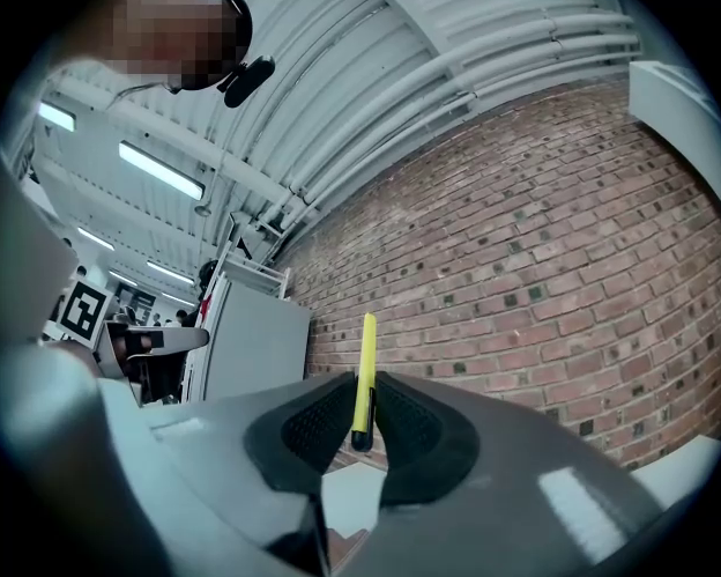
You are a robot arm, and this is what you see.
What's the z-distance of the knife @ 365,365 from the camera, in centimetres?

11.6 centimetres

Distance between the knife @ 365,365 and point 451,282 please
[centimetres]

59.2 centimetres

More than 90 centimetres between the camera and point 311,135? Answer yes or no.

Yes

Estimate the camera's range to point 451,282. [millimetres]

600 millimetres

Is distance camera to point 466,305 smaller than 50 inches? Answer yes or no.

Yes

